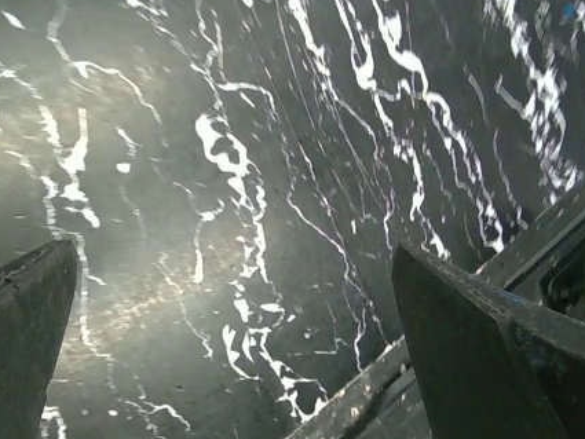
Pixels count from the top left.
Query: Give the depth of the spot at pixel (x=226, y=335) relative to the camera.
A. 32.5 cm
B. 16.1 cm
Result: A
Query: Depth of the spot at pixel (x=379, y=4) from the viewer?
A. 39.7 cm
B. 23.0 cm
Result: A
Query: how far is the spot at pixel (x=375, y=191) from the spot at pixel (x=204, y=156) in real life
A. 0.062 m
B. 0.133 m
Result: B
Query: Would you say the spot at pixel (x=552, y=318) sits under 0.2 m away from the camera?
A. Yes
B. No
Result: A
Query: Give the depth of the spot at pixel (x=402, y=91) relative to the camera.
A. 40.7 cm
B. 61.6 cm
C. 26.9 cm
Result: A
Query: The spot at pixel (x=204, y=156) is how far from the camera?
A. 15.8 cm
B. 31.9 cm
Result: B
